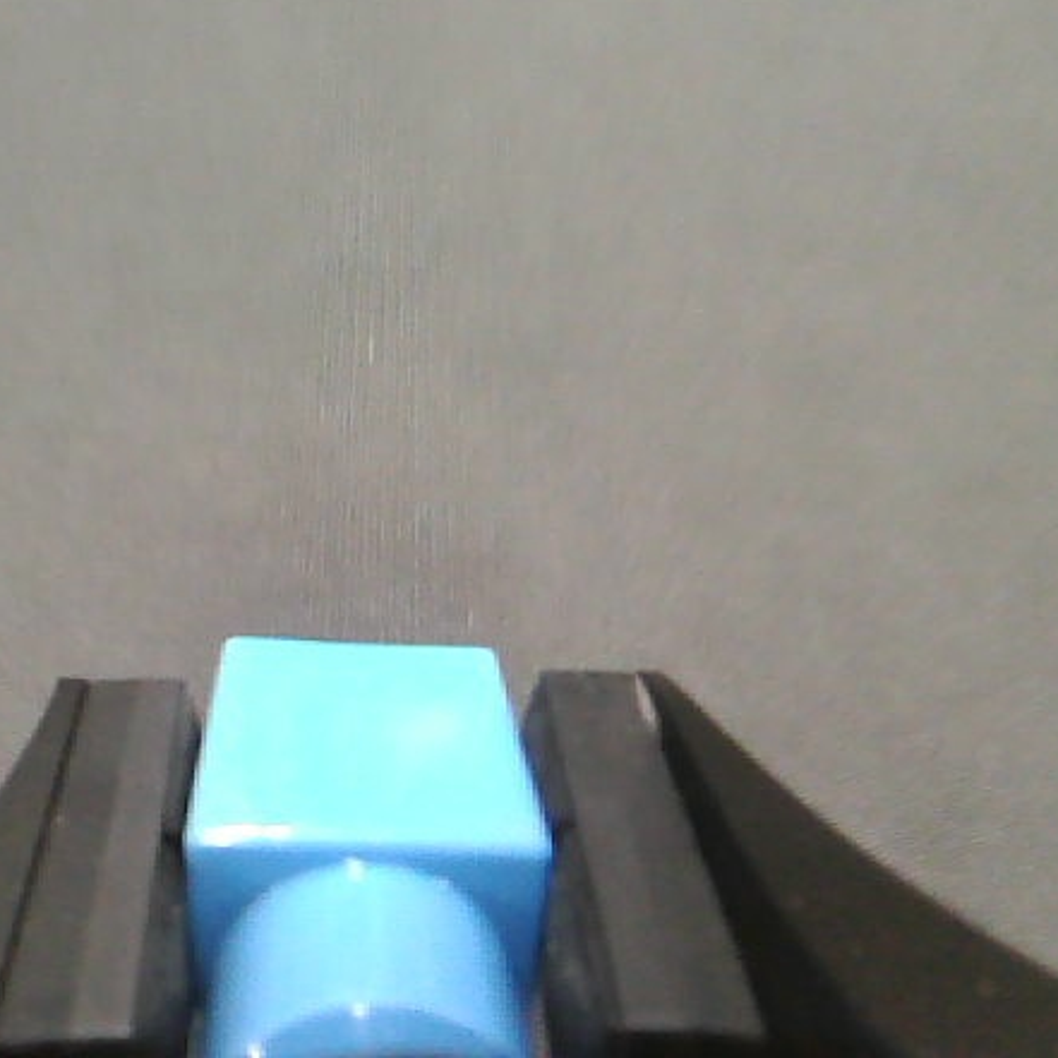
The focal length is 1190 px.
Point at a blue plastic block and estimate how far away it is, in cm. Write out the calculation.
Position in the image: (365, 819)
Endpoints: (185, 848), (550, 848)
Apparent size = 550 − 185 = 365 px
Physical size ≈ 2.8 cm
Depth = focal length × physical size ÷ apparent size = 1190 × 2.8 ÷ 365 = 9.1 cm
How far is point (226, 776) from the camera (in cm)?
9.7
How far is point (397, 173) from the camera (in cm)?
44.6
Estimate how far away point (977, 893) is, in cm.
28.5
